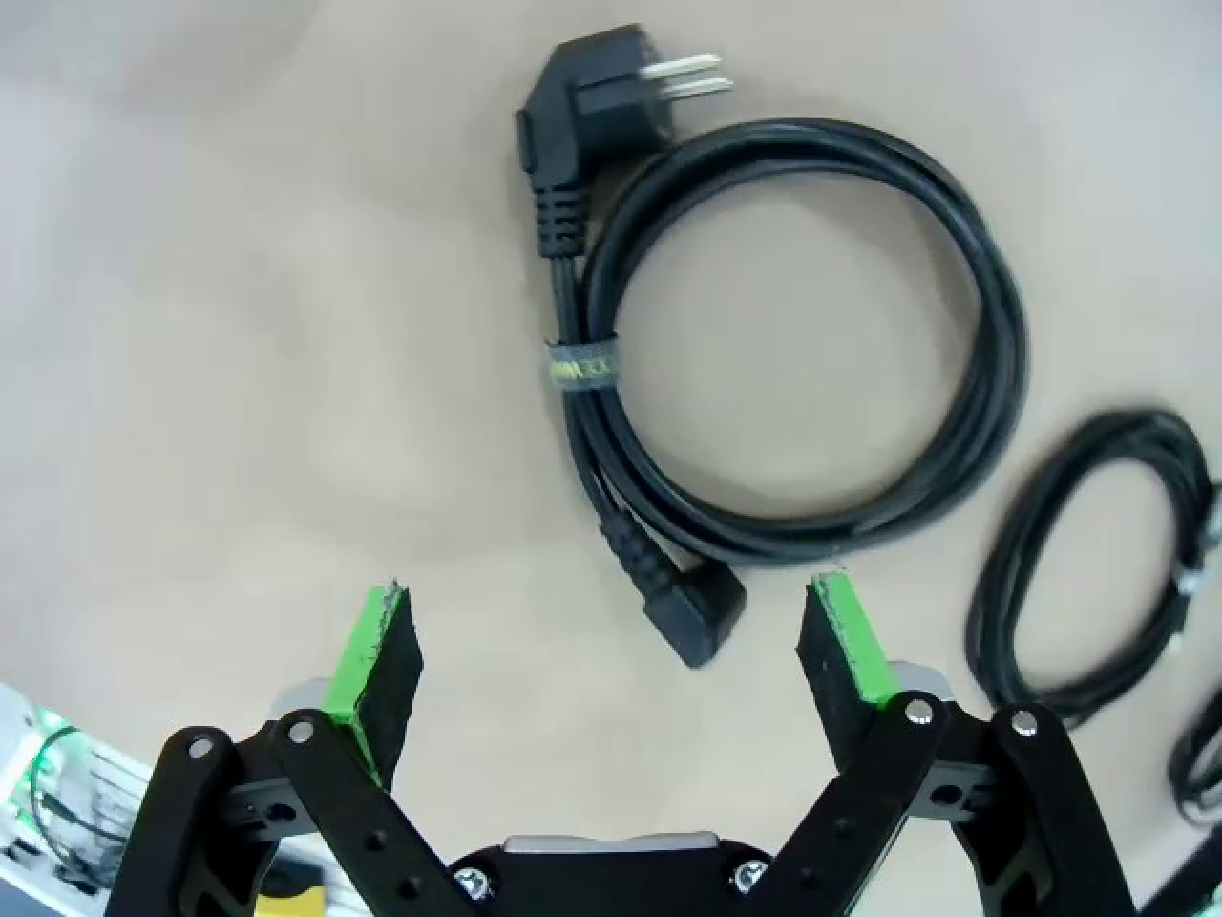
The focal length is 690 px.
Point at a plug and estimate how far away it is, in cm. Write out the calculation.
Location: (694, 606)
Edges: (625, 513), (725, 638)
Apparent size = √((725 − 625)² + (638 − 513)²) = 160 px
Actual size ≈ 5.0 cm
Distance from the camera = focal length × actual size / apparent size = 690 × 5.0 / 160 = 21.6 cm
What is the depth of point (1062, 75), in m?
0.18
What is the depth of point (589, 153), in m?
0.17
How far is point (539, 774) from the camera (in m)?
0.26
